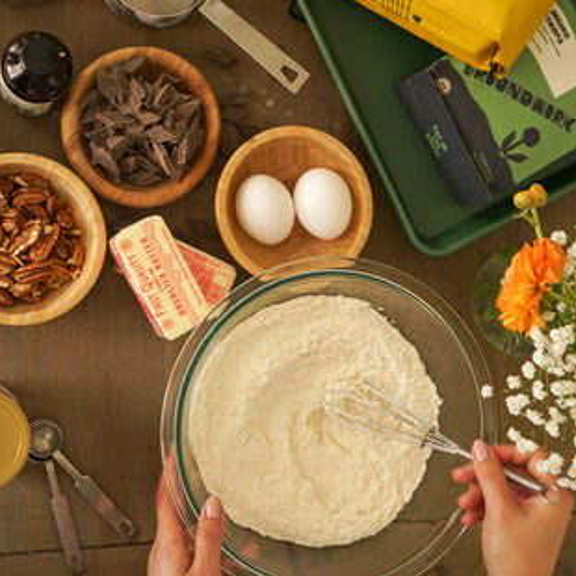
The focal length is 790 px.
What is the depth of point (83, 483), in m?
0.917
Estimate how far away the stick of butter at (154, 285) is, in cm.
87.6
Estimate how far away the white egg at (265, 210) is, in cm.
87.7
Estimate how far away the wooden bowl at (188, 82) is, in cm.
87.2
